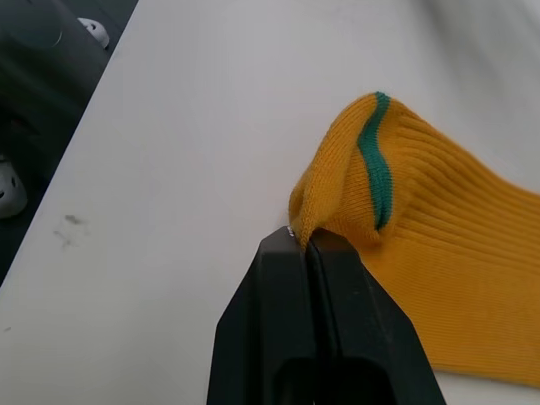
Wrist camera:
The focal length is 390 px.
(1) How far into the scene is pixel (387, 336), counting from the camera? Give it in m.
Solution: 0.062 m
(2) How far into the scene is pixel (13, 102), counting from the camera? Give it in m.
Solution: 0.283 m
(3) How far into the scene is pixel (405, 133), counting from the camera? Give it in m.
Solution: 0.122 m
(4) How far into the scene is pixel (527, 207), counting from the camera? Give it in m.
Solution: 0.152 m
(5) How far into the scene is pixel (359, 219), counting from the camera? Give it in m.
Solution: 0.111 m
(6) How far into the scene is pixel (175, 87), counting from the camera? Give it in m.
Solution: 0.135 m
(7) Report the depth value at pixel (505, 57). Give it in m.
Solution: 0.208 m
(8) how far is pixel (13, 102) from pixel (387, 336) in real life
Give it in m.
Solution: 0.320 m
